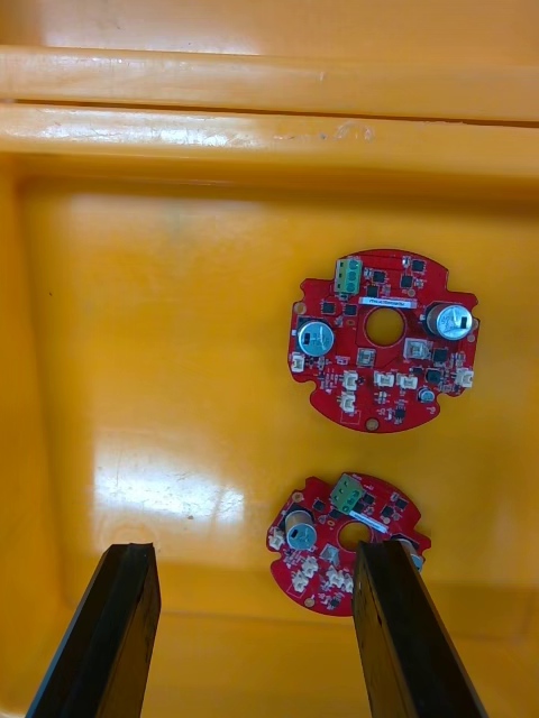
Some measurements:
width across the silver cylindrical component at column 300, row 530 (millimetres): 16
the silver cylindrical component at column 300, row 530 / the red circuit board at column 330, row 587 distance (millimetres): 54
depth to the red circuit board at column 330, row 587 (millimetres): 258
